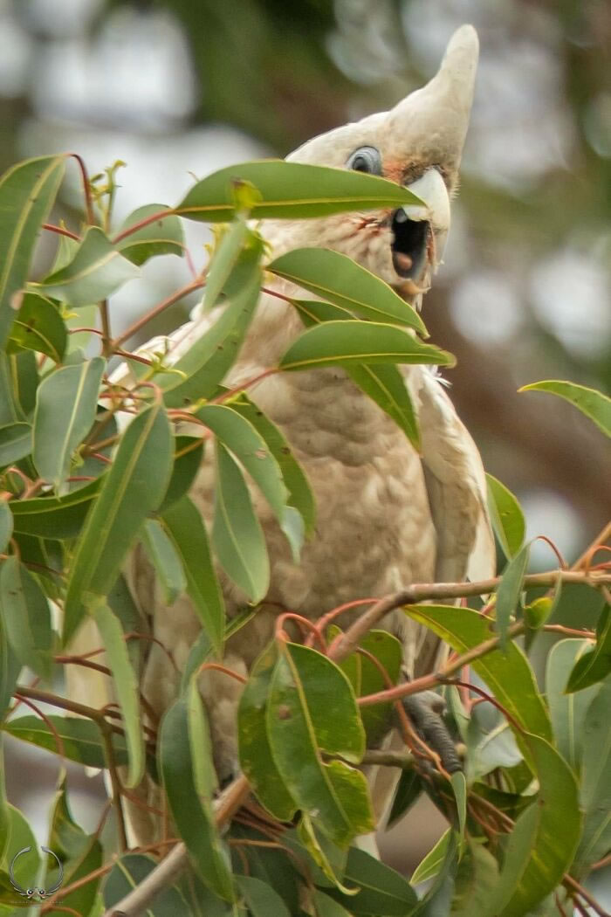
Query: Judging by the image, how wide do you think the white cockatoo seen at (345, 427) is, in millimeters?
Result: Just about 177 millimeters.
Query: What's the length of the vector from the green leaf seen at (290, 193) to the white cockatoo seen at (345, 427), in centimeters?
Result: Estimated: 26.5 centimeters.
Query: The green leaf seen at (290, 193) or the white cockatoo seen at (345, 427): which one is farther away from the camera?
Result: the white cockatoo
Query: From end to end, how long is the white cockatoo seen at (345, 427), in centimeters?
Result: Best guess, 41.9 centimeters.
